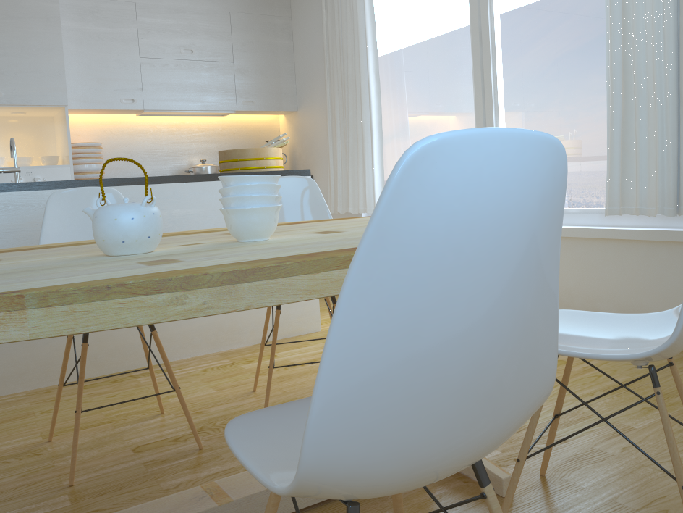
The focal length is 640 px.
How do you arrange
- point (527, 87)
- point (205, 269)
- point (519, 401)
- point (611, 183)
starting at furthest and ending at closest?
point (527, 87) → point (611, 183) → point (205, 269) → point (519, 401)

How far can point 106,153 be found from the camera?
5.37m

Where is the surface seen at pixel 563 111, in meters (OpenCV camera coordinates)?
(1.23, -0.80, 3.48)

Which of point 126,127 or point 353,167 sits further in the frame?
point 126,127

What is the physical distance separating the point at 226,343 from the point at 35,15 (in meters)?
2.85

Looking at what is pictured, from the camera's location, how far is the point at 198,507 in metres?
1.58

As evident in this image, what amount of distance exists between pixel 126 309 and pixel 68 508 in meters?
1.17

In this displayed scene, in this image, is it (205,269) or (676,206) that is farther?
(676,206)

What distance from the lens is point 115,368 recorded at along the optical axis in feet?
10.5

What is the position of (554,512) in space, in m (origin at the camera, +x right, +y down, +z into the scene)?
(0.53, 0.64, 1.63)

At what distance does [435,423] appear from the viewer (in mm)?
789

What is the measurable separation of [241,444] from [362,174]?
13.2 ft

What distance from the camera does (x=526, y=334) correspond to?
33.1 inches

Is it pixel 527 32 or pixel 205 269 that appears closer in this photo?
pixel 205 269

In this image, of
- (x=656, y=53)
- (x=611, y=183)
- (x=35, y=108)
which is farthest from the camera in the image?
(x=35, y=108)

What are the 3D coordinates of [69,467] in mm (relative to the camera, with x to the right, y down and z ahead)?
(-871, 675, 2104)

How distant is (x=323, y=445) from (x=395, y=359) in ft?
0.41

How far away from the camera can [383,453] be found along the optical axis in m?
0.77

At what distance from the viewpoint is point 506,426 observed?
0.89 m

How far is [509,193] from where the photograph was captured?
2.41ft

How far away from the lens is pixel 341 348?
705 mm

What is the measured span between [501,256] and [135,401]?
91.0 inches

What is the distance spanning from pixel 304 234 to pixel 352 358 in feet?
3.14
